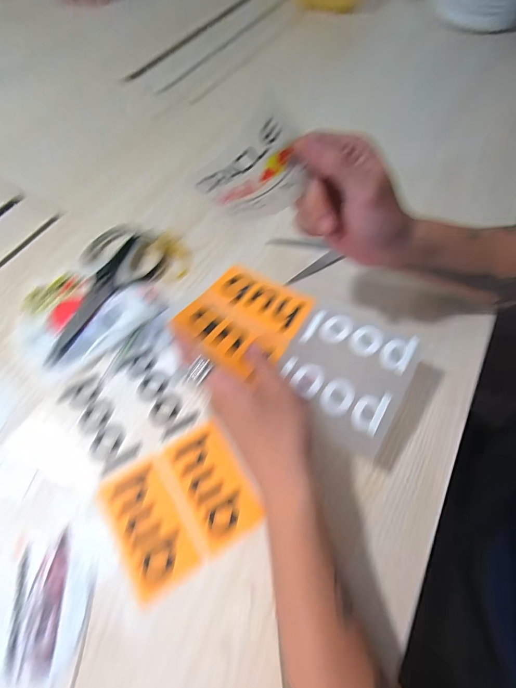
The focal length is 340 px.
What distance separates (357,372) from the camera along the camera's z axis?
296mm

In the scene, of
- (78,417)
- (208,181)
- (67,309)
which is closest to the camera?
(208,181)

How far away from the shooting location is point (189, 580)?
0.867 ft

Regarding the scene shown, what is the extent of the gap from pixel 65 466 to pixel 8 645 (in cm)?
12.2

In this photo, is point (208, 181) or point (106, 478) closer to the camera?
point (208, 181)

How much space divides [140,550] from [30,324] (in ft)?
0.835

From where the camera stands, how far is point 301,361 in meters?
0.303

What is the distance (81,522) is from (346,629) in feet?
0.700

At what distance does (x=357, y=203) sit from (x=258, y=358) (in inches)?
5.80

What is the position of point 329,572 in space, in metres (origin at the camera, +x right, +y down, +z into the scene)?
(0.046, 0.149, 0.224)

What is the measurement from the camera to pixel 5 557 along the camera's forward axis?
0.271m

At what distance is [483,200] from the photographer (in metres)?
0.587

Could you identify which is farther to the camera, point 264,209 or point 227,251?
point 227,251

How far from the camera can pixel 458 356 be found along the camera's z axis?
35.5 centimetres

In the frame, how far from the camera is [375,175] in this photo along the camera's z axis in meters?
0.254

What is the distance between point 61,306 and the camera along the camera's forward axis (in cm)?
37.5

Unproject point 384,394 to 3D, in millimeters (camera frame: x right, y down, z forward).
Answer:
(106, 43, 288)

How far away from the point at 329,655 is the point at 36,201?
1.925 feet

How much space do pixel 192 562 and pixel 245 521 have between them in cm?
5.0

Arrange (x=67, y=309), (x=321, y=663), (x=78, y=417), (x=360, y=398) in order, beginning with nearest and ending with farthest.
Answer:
(x=321, y=663)
(x=360, y=398)
(x=78, y=417)
(x=67, y=309)

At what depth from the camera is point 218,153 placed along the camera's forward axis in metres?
0.692

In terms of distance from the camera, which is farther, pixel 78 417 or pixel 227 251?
pixel 227 251

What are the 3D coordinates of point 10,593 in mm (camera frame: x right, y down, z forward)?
(-188, 189, 260)
